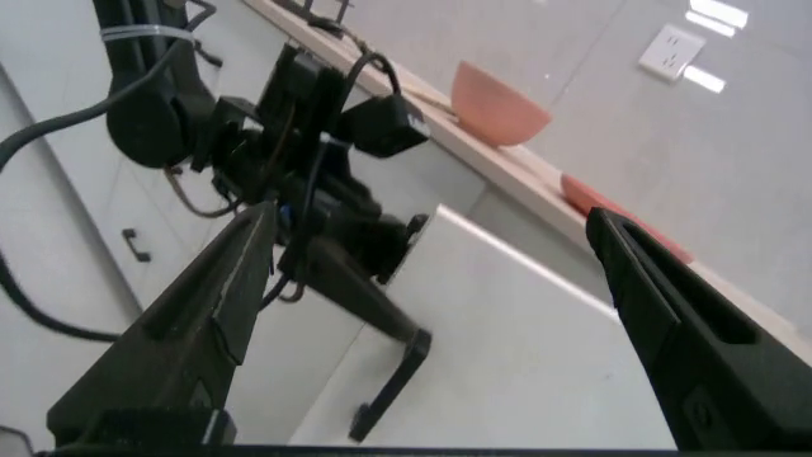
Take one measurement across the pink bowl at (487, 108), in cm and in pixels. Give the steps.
Actual size ≈ 12.3 cm
Edges: (453, 88), (532, 136)
Size in pixels = √((532 - 453)² + (136 - 88)²) = 92 px
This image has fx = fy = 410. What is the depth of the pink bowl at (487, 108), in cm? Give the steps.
Distance from the camera = focal length · actual size / size in pixels = 410 · 12.3 / 92 = 54.8 cm
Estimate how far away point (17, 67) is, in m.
1.339
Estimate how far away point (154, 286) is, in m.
0.890
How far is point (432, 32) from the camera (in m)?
1.117
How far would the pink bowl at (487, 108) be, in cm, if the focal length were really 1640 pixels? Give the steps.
Distance from the camera = focal length · actual size / size in pixels = 1640 · 12.3 / 92 = 219.3 cm
